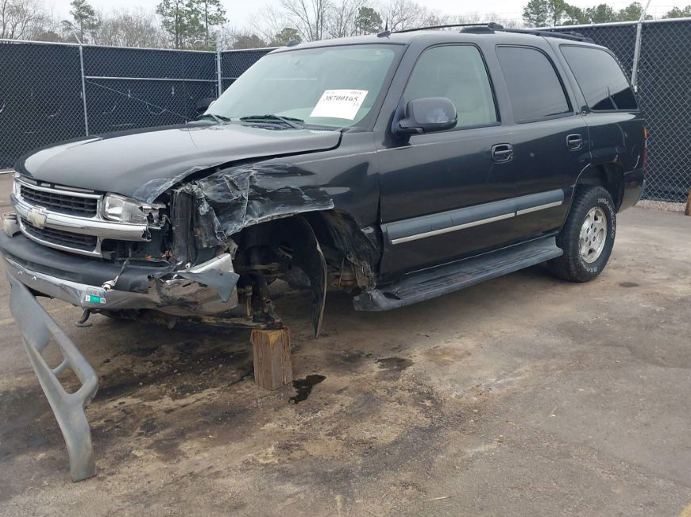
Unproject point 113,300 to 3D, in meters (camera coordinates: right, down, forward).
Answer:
(-1.12, 0.20, 3.14)

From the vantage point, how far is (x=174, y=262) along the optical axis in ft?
10.2

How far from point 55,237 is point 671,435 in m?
3.38

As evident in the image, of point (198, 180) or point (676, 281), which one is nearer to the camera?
point (198, 180)

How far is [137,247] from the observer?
321 cm

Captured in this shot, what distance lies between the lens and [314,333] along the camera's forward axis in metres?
4.49

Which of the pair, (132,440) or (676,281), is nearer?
(132,440)

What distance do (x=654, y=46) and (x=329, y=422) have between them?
8805 mm

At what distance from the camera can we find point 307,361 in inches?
166

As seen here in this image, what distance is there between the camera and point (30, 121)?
41.0 feet

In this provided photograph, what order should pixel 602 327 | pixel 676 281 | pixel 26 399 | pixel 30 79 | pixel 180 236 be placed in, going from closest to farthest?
pixel 180 236 → pixel 26 399 → pixel 602 327 → pixel 676 281 → pixel 30 79

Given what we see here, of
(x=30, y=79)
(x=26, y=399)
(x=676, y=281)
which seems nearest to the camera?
(x=26, y=399)

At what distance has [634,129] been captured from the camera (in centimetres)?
607

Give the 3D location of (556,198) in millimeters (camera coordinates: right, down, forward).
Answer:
(1676, -481, 5250)

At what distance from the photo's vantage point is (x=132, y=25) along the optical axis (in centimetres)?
3482

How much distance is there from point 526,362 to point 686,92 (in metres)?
7.26

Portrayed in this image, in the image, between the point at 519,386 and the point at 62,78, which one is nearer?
the point at 519,386

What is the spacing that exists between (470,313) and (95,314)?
2.93 metres

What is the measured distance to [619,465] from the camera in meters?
3.10

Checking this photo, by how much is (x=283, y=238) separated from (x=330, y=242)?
33cm

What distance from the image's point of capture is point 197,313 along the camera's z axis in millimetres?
3216

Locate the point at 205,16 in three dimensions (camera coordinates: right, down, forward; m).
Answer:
(-7.95, -13.74, 36.56)

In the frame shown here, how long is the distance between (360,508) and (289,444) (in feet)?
2.00
